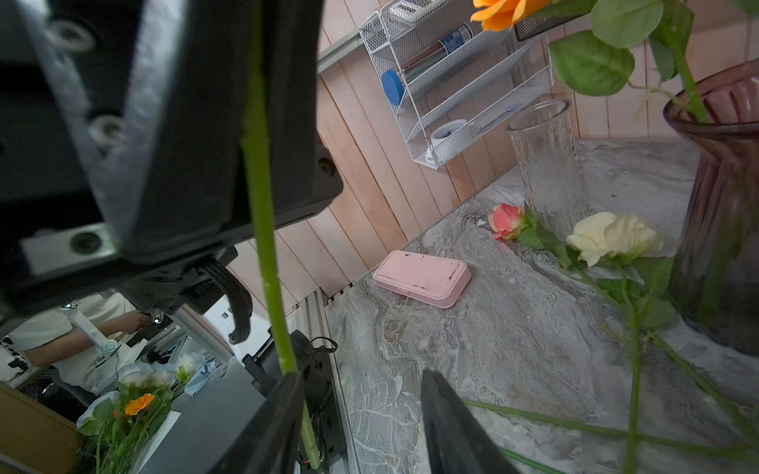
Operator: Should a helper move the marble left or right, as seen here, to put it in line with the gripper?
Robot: Left.
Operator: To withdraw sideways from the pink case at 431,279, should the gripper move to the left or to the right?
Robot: Left.
